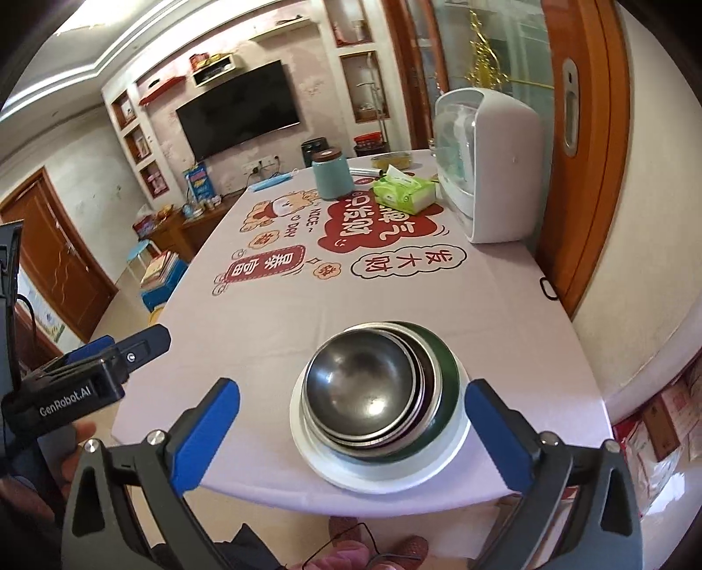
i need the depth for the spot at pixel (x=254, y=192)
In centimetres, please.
The spot at pixel (x=254, y=192) sits about 100.4 cm away.

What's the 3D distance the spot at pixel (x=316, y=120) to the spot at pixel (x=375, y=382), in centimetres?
It's about 231.1 cm.

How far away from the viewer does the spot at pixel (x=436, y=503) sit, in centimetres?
Approximately 21.7 cm.

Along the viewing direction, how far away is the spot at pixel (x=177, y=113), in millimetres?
Approximately 1611 mm.

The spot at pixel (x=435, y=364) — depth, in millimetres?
Depth: 252 mm.

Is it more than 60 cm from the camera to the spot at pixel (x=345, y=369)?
no

